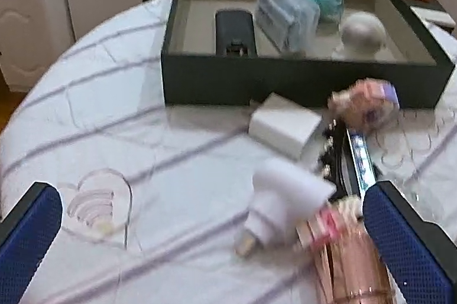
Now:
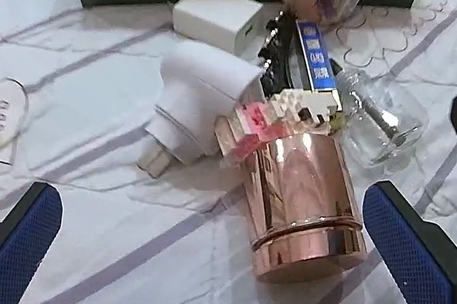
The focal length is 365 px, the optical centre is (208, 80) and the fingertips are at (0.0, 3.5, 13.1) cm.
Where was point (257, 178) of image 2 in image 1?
[326, 261]
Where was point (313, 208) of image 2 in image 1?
[365, 282]
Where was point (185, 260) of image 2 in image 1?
out of view
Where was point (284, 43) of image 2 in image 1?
[336, 148]
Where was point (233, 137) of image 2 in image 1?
[311, 234]
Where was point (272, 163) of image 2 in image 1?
[337, 252]
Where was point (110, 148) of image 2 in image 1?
[209, 236]
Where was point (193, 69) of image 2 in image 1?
[283, 184]
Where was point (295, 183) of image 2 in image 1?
[352, 266]
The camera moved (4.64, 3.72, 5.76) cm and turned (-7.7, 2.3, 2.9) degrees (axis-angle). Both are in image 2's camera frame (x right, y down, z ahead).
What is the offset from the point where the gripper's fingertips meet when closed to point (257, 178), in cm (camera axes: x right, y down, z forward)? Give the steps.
In image 1: (326, 261)
Lens distortion: too large to triangulate
Depth ≈ 14.1 cm
Right of the camera = (x - centre x) * depth / focal length = (257 - 208) * 14.1 / 365 = 1.9 cm
Down from the camera = (y - centre y) * depth / focal length = (178 - 80) * 14.1 / 365 = 3.8 cm
Offset = (right, down, depth) - fingertips = (1.9, 3.8, 14.1) - (0.0, 3.5, 13.1) = (1.9, 0.3, 1.0) cm
If I closed now, would that point be between the fingertips? maybe
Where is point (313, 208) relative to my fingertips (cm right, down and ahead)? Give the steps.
In image 1: (365, 282)
Lens distortion: too large to triangulate
Depth ≈ 12.2 cm
Right of the camera ≈ 3.8 cm
Down from the camera ≈ 4.6 cm
Offset = (right, down, depth) - fingertips = (3.8, 4.6, 12.2) - (0.0, 3.5, 13.1) = (3.8, 1.1, -0.9) cm
If I closed now, would that point be between the fingertips? maybe
